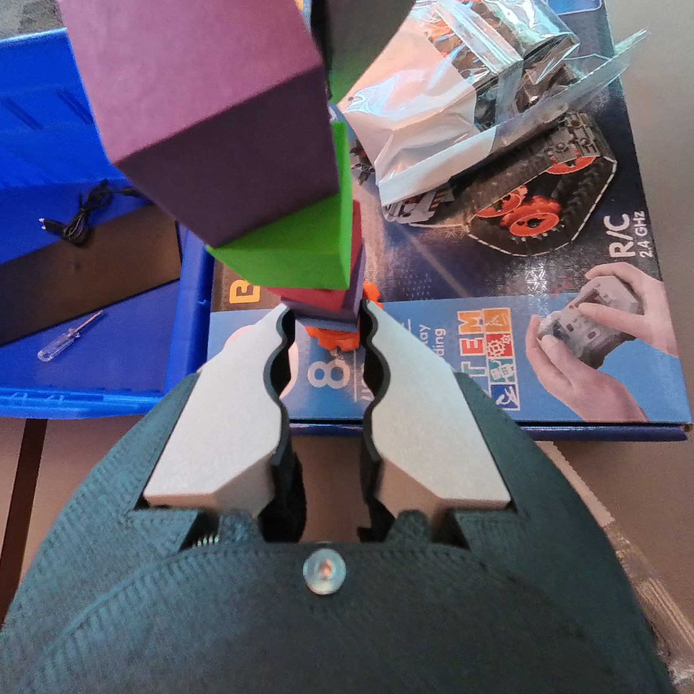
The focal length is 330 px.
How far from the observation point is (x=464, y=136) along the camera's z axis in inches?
6.14

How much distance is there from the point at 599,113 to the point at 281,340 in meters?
0.201

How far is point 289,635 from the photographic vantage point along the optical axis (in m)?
0.044

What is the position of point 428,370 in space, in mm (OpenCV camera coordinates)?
(22, 6, 96)

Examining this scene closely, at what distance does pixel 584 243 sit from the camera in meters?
0.165

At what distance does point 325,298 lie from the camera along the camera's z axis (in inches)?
3.92

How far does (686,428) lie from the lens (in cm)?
15.1

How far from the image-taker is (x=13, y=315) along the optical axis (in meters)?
0.261

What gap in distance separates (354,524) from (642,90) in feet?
1.133

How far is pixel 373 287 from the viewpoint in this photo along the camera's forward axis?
166 millimetres

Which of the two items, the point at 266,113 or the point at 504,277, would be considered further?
the point at 504,277

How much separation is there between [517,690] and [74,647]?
54 millimetres

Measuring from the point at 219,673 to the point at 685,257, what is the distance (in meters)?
0.295

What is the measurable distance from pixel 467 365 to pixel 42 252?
34.9 cm

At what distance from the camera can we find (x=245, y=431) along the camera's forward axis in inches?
2.96

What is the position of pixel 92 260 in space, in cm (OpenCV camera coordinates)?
(-21.2, -7.2, 26.2)

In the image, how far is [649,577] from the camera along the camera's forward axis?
18.7cm

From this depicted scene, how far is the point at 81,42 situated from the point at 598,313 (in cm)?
19.1

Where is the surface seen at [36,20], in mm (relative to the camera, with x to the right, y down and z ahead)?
(-1398, -1466, 1370)

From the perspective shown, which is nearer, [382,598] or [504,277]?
[382,598]
